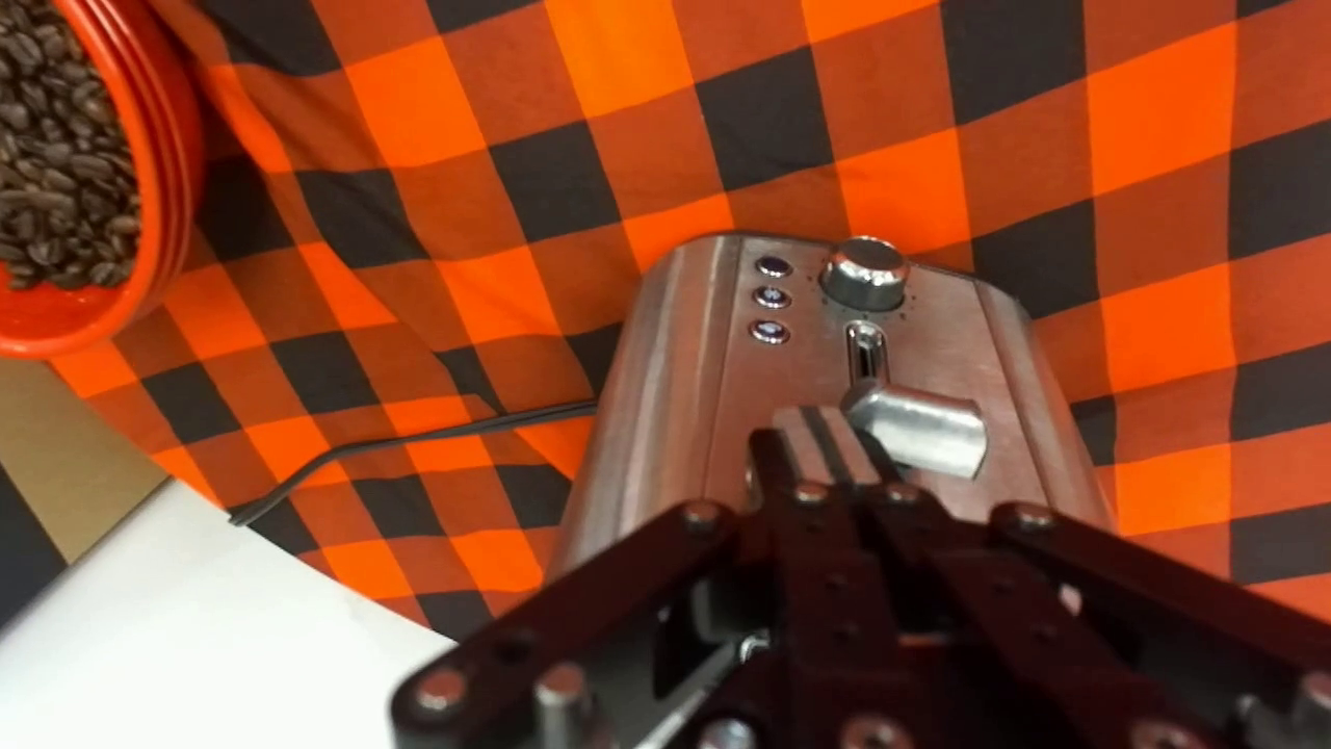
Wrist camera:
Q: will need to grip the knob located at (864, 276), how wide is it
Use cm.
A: 2.5 centimeters
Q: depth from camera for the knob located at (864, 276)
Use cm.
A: 23.4 centimeters
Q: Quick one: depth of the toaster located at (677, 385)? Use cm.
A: 20.5 centimeters
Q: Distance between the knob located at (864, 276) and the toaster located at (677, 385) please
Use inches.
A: 2.9 inches
